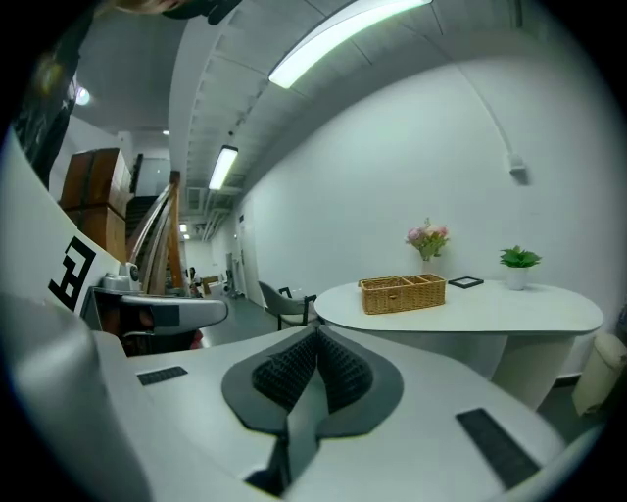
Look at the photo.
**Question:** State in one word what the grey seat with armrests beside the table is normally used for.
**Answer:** Sitting

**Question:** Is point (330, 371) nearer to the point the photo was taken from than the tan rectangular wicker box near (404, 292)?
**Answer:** Yes

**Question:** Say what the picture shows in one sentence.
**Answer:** A fisheye view from a gripper shows an indoor space with a white table holding a wicker basket, pink flowers and a green potted plant, with a chair, a corridor and stacked brown boxes beyond.

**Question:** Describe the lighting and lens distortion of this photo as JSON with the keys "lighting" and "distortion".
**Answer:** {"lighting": "artificial ceiling lights", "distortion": "strong fisheye"}

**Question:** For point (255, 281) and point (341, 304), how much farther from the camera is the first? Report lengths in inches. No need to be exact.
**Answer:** 89

